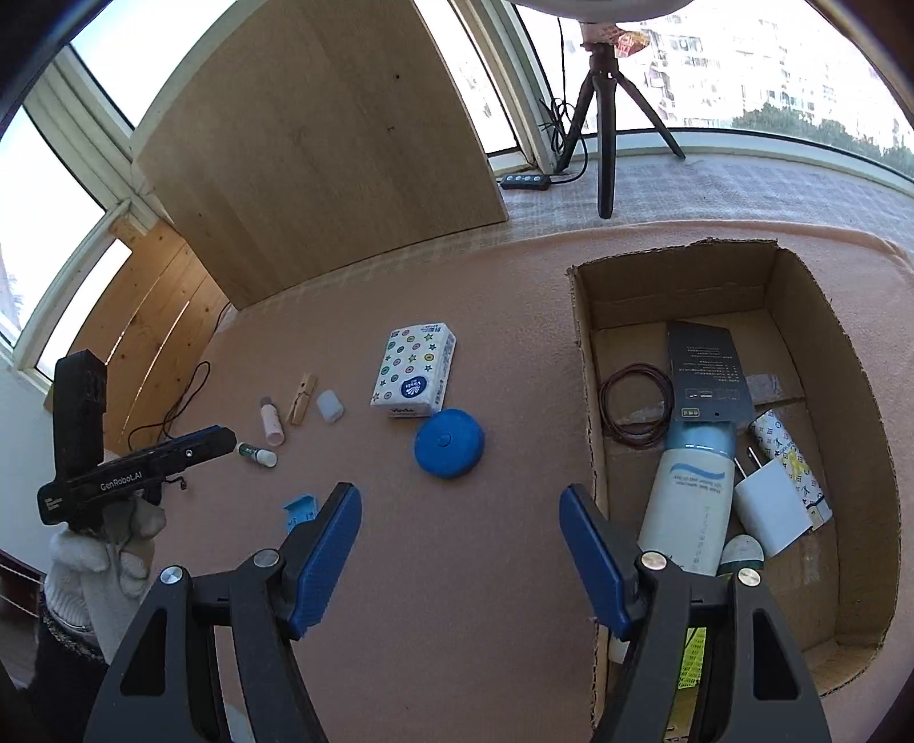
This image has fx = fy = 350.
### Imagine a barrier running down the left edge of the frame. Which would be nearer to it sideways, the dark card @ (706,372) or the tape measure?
the tape measure

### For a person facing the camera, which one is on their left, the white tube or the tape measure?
the white tube

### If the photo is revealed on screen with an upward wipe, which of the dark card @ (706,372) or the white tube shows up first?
the white tube

